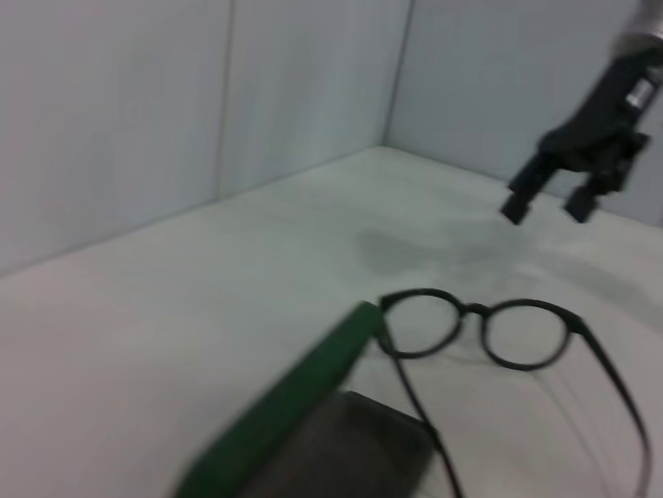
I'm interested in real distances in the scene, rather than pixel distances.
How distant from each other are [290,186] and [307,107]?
0.298 ft

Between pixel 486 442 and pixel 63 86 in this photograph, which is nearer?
pixel 486 442

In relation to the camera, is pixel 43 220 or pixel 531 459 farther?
pixel 43 220

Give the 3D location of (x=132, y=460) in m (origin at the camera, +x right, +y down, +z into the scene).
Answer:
(-0.100, 0.106, 0.321)

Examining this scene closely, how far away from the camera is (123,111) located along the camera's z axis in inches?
19.18

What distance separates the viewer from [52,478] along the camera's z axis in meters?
0.30

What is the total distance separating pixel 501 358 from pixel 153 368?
24.6 cm

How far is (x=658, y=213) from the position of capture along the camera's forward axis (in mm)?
796

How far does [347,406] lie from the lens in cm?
35.8

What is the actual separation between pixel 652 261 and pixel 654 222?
0.13m

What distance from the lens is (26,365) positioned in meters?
0.38

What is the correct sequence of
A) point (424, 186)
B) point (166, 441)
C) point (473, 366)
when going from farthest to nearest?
1. point (424, 186)
2. point (473, 366)
3. point (166, 441)

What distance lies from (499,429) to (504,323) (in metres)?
0.14

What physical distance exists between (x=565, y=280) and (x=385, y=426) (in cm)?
33.3

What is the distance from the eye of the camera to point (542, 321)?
53.1 cm

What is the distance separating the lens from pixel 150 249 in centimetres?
52.6

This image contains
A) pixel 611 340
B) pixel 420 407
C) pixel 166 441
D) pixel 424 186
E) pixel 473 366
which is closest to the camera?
pixel 166 441

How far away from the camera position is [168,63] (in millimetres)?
509

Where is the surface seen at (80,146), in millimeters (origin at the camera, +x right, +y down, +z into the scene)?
(-182, -75, 465)

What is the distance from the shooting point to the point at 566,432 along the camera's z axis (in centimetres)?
40.2

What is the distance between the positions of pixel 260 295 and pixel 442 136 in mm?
491

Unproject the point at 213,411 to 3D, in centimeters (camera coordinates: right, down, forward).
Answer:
(-6.7, 9.3, 36.3)

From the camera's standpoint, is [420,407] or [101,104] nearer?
[420,407]
